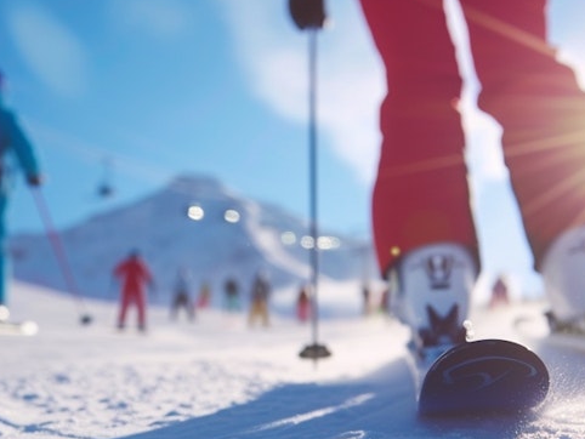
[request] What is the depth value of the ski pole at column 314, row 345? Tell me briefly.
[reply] 2.09 m from the camera.
